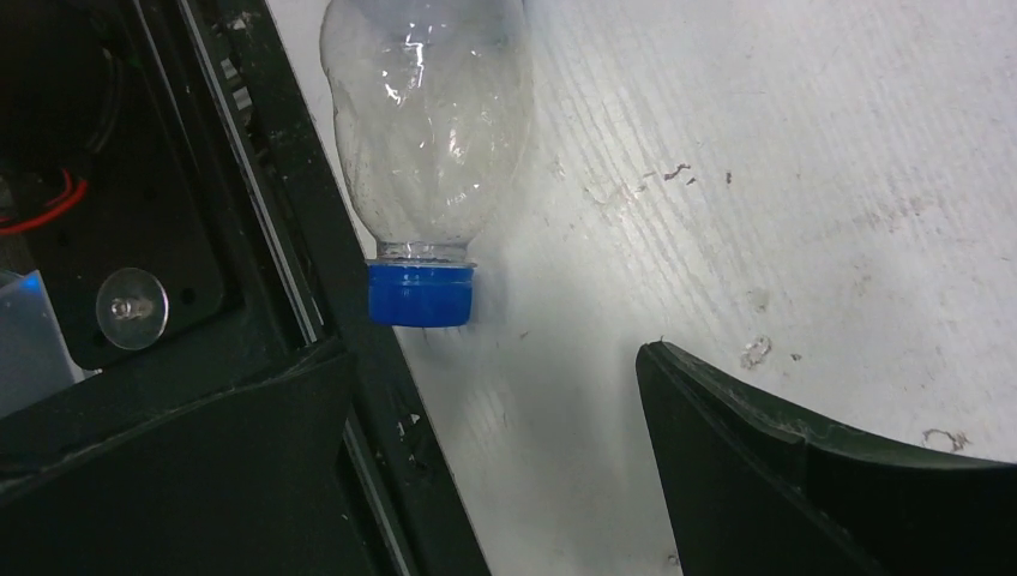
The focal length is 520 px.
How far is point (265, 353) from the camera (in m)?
0.188
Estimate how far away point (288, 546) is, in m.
0.104
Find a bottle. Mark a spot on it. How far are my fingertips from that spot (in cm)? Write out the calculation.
Where the fingertips would meet: pixel (494, 351), depth ≈ 14.9 cm
Bottle: pixel (425, 59), depth ≈ 14.4 cm
Ahead = object depth − fingertip depth = 14.4 − 14.9 = -0.5 cm
Right of the fingertips ≈ -1.9 cm
Down from the fingertips ≈ -8.1 cm
Distance = √(ahead² + right² + down²) = √((-0.5)² + (-1.9)² + (-8.1)²) = 8.3 cm
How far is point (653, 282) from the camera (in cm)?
16.9
